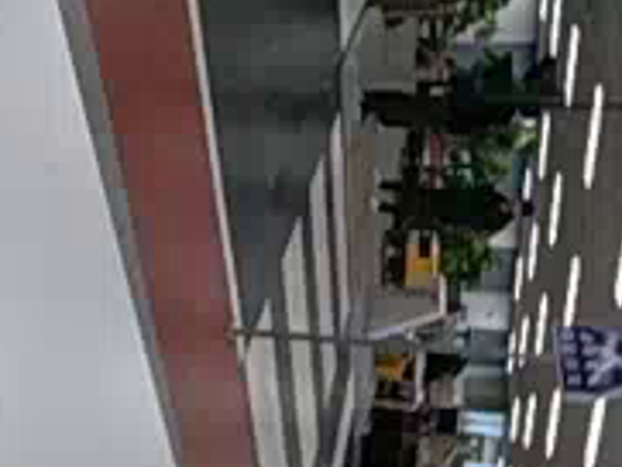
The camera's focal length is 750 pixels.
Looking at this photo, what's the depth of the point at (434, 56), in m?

It's about 9.080 metres away.

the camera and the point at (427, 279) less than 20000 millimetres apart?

Yes.

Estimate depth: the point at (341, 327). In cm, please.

The point at (341, 327) sits about 700.5 centimetres away.

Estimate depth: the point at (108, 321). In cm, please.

Roughly 58.0 centimetres from the viewpoint.

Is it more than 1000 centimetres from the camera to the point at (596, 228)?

No.

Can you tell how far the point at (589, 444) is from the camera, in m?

The depth is 6.613 metres.

